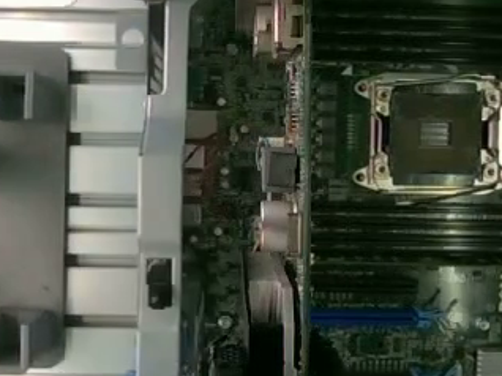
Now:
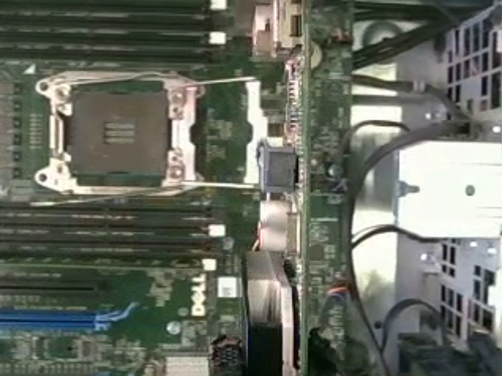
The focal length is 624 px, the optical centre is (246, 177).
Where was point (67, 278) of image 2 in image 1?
[379, 276]
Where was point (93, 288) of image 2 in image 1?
[406, 285]
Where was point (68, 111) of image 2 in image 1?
[386, 112]
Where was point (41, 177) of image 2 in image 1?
[359, 177]
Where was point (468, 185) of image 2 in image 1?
out of view
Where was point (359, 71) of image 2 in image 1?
out of view
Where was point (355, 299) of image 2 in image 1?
out of view
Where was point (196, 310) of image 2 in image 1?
out of view
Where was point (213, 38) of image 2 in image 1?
out of view
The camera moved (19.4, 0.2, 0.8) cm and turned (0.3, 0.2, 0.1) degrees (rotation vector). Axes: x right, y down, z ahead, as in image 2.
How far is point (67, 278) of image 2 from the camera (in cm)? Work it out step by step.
Same point in image 1: (379, 276)
Lens distortion: small
Corrected for the turn = (379, 276) rotated by (-0.3, -0.2, -0.1) degrees = (377, 279)
Disparity in x = 377 - 67 = 310 px
Pixels from centre = 377 - 246 = 131 px
Depth = (focal length * move right - pixels from centre * move ahead) / disparity = (624 * 19.4 - 131 * 0.8) / 310 = (12105.6 - 104.8) / 310 = 12000.8 / 310 = 38.7 cm
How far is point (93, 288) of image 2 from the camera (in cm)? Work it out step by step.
Same point in image 1: (406, 285)
Lens distortion: small
Corrected for the turn = (406, 285) rotated by (-0.3, -0.2, -0.1) degrees = (404, 288)
Disparity in x = 404 - 93 = 311 px
Pixels from centre = 404 - 246 = 158 px
Depth = (focal length * move right - pixels from centre * move ahead) / disparity = (624 * 19.4 - 158 * 0.8) / 311 = (12105.6 - 126.4) / 311 = 11979.2 / 311 = 38.5 cm
